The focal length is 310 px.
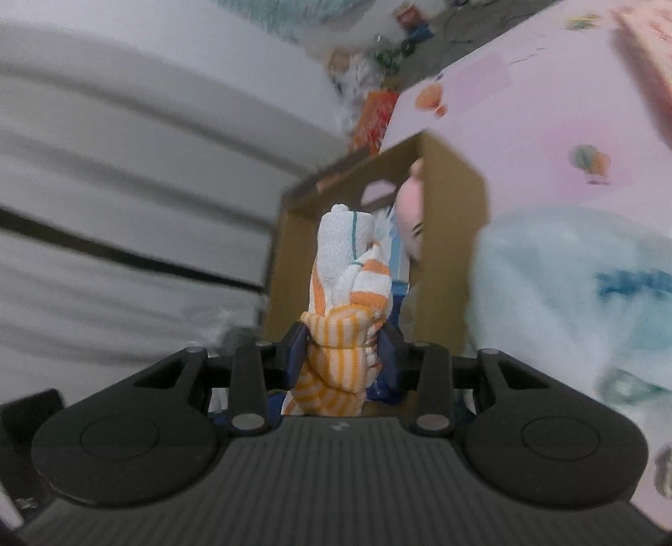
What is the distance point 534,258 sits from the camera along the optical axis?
18.6 cm

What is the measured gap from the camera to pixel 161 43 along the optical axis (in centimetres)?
109.3

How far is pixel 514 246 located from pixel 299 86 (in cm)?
170.1

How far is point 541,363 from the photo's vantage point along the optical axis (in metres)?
0.157

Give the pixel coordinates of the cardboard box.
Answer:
[454, 252]

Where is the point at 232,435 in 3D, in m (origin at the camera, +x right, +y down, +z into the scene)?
(-0.023, 0.033, 0.055)

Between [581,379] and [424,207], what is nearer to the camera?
[581,379]

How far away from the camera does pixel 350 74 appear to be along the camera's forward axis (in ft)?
4.994

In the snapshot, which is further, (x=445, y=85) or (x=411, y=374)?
(x=445, y=85)

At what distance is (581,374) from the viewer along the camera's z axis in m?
0.140

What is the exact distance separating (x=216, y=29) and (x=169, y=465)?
196.2 centimetres

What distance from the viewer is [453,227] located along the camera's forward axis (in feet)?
0.892

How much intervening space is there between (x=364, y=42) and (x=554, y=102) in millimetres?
1639

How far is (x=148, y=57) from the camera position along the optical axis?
108.4 centimetres

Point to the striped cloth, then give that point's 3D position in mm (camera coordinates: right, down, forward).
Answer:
(354, 294), at (5, 9, 135)

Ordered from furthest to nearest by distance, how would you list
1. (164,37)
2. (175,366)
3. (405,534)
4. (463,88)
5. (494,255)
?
(164,37) → (463,88) → (494,255) → (175,366) → (405,534)

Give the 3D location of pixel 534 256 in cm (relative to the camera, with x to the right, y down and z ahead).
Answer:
(13.2, -1.1, 18.6)

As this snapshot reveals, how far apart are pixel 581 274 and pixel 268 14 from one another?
194.8 centimetres

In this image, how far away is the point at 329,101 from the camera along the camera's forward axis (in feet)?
5.188
